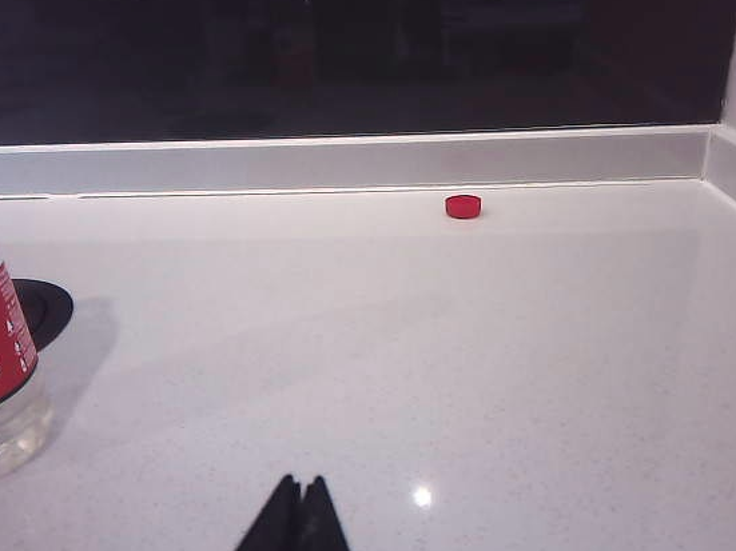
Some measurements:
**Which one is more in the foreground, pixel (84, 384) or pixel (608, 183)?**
Pixel (84, 384).

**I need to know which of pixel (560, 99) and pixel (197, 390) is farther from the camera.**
Pixel (560, 99).

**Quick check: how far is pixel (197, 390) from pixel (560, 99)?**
49.3 centimeters.

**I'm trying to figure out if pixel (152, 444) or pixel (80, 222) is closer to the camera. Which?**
Pixel (152, 444).

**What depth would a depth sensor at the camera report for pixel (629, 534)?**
23.5 centimeters.

